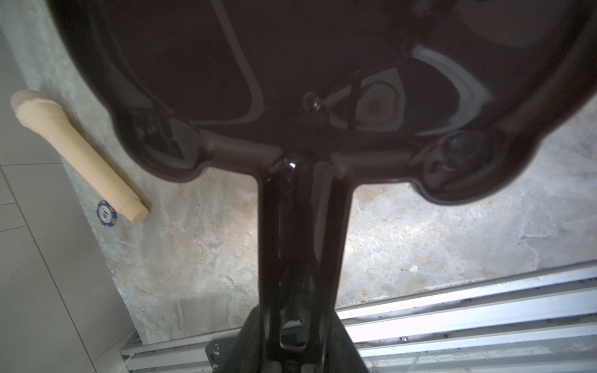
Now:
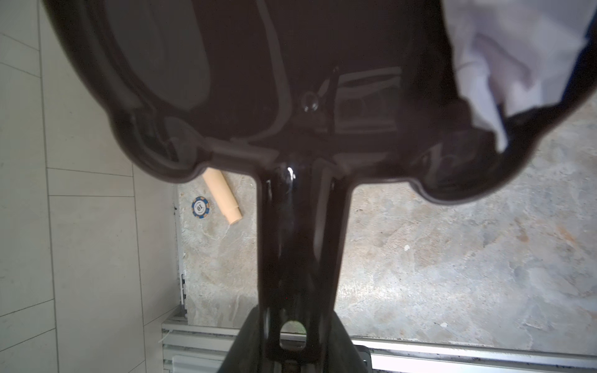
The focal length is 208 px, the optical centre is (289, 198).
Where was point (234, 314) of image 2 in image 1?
[181, 321]
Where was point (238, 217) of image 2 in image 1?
[139, 211]
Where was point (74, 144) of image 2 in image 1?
out of view
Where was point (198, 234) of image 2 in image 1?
[116, 245]
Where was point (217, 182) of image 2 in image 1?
[97, 175]
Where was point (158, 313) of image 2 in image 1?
[111, 340]
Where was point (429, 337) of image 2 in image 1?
[399, 289]
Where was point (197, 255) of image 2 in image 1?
[125, 269]
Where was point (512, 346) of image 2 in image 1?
[511, 271]
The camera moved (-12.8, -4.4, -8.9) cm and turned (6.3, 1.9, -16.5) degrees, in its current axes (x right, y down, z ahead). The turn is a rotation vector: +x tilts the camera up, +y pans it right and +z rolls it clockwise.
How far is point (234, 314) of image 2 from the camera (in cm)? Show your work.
In image 1: (181, 321)
Lens distortion: small, but non-square pixels can throw off triangulation
Depth ≈ 39.3 cm
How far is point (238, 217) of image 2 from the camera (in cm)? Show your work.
In image 1: (139, 211)
Lens distortion: small
Corrected for the turn = (139, 211) rotated by (-6.3, -1.9, 16.5) degrees = (127, 189)
Parallax in x = 127 - 238 = -111 px
Pixels from centre = 127 - 289 = -162 px
Depth = (focal length · move right - pixels from centre · move ahead) / parallax = (208 · (-12.8) - (-162) · (-8.9)) / (-111) = (-2662.4 - 1441.8) / (-111) = -4104.2 / (-111) = 37.0 cm
